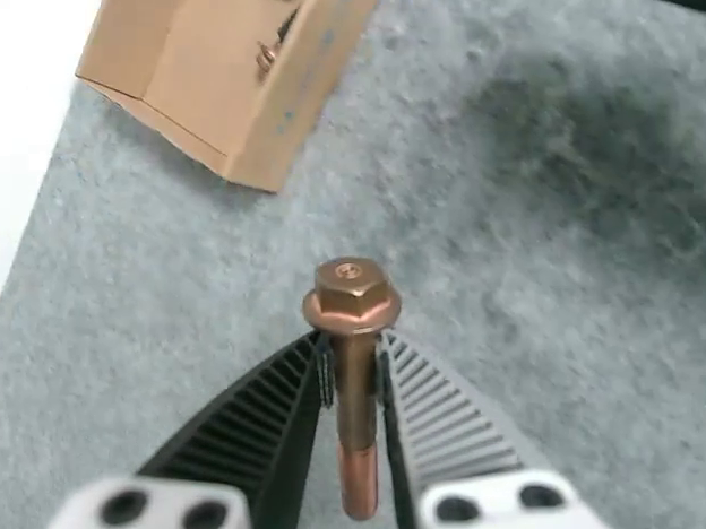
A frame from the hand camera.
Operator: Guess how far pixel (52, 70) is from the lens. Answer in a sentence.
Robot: The distance from the camera to pixel (52, 70) comes out to 400 millimeters.
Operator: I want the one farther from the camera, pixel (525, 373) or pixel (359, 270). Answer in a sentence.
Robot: From the camera's viewpoint, the farther of pixel (525, 373) and pixel (359, 270) is pixel (525, 373).
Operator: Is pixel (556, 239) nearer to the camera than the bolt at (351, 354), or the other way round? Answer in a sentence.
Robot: Comparing the bolt at (351, 354) and pixel (556, 239), the smaller distance from the camera belongs to the bolt at (351, 354).
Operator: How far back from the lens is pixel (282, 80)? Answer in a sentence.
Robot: The camera depth at pixel (282, 80) is 269 millimeters.
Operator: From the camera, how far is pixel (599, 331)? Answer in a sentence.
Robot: The z-distance from the camera to pixel (599, 331) is 236 millimeters.
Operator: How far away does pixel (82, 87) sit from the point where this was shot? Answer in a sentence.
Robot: The estimated depth of pixel (82, 87) from the camera is 416 millimeters.
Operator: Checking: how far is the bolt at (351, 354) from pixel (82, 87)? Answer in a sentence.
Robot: The distance of the bolt at (351, 354) from pixel (82, 87) is about 408 millimeters.
